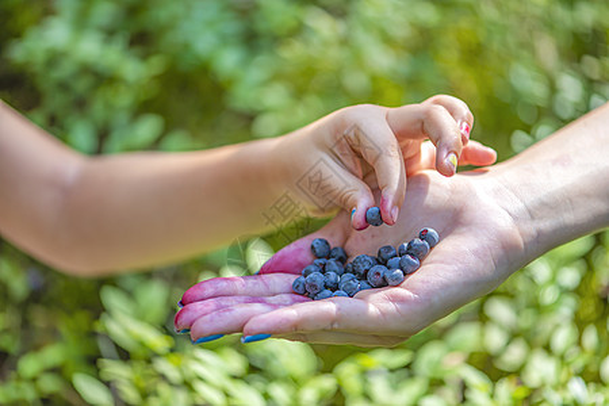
Q1. Guess the length of the pile of blueberries.
Options: 4.0 cm | 7.5 cm
A1. 7.5 cm

